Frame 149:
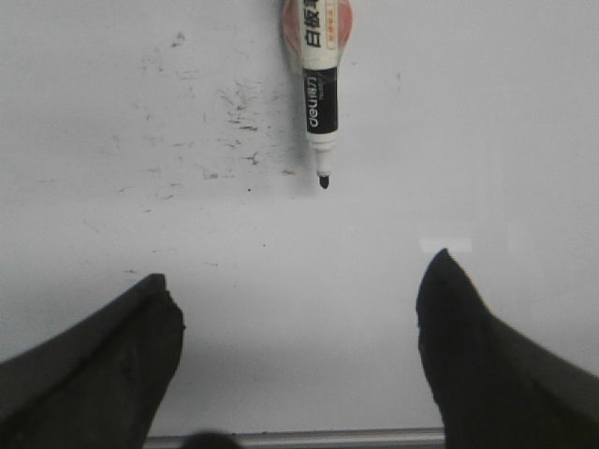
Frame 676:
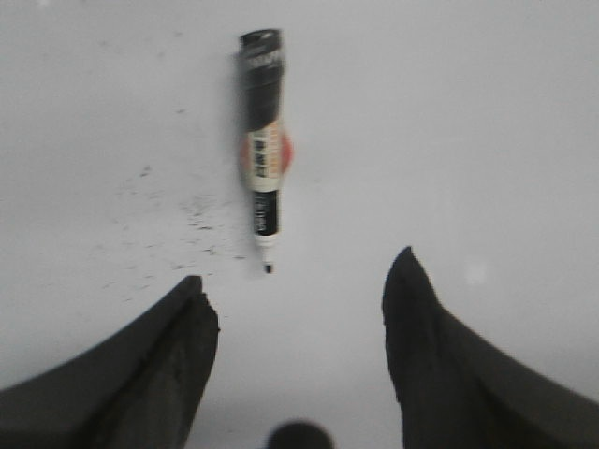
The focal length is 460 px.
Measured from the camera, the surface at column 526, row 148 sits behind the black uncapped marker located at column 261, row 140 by 1.6 inches.
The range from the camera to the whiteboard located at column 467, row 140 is 10.9 inches.
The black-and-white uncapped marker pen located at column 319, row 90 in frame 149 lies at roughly 7.8 inches from the camera.
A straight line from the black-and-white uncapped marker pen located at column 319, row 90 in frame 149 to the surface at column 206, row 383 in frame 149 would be 9.0 inches long.
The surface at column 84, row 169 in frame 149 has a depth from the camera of 9.5 inches.
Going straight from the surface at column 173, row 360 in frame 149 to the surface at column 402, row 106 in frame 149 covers 6.6 inches.
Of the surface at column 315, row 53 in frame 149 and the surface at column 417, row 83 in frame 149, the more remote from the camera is the surface at column 417, row 83 in frame 149.
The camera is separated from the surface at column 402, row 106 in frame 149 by 9.0 inches.
